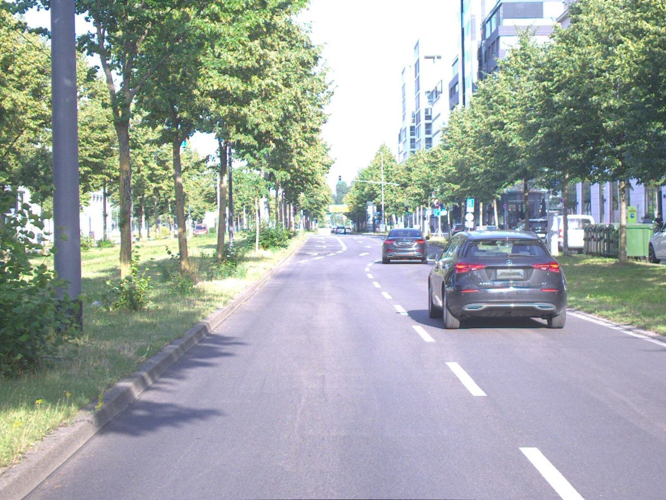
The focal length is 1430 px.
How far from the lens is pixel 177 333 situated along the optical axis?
18.5m

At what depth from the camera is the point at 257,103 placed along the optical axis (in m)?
33.7

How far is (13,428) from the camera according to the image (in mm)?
9588

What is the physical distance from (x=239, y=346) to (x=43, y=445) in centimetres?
961

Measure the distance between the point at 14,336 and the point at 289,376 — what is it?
3.57 meters

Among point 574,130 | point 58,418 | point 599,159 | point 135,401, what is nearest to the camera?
point 58,418

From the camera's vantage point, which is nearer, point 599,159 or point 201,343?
point 201,343

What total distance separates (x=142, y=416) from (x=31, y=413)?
138cm

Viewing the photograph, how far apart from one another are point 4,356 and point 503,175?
49.4 m

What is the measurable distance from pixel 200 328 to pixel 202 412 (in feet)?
23.7

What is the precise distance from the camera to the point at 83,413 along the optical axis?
1041 centimetres

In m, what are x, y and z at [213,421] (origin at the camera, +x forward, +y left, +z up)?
(11.48, 0.96, -1.37)

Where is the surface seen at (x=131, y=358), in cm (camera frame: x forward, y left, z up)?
(1460, 206, -110)

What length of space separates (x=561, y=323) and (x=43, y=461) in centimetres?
1279

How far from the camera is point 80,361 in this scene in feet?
47.0

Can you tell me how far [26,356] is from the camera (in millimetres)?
12247

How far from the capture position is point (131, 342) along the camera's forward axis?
54.8 ft

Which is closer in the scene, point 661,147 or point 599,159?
point 661,147

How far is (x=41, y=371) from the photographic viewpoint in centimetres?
1262

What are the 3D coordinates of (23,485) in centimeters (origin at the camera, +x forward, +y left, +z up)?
(772, 167, -126)

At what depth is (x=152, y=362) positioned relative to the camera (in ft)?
47.4

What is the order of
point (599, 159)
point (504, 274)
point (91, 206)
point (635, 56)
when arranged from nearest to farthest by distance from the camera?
point (91, 206), point (504, 274), point (635, 56), point (599, 159)
